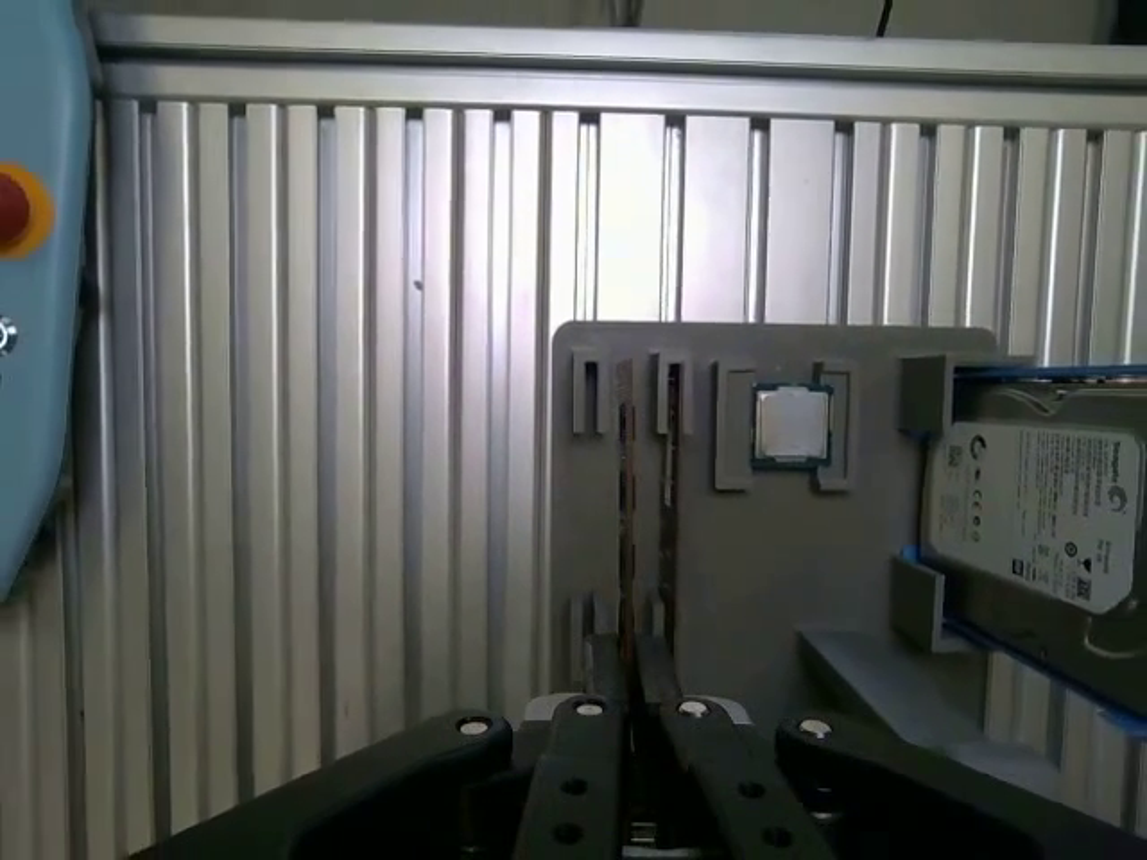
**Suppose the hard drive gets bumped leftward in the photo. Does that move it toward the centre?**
Yes

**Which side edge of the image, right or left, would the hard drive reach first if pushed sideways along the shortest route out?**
Right

